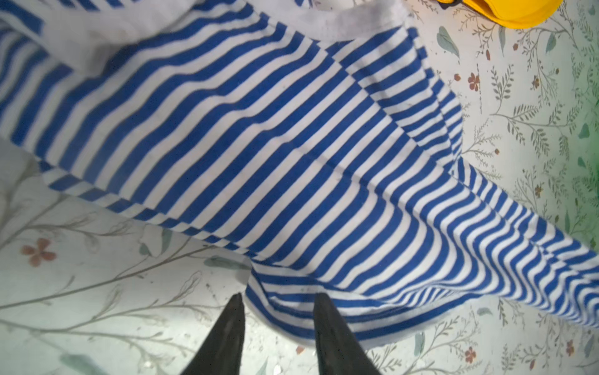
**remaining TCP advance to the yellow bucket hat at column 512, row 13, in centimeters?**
17.8 centimeters.

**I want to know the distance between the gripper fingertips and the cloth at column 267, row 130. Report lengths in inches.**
3.1 inches.

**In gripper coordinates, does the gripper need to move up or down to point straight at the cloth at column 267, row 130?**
Up.

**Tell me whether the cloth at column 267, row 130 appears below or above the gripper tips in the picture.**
Above.

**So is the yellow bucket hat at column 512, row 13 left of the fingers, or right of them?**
Right.

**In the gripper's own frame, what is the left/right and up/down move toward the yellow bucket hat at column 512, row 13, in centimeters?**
21.0 centimeters to the right, 13.3 centimeters up.

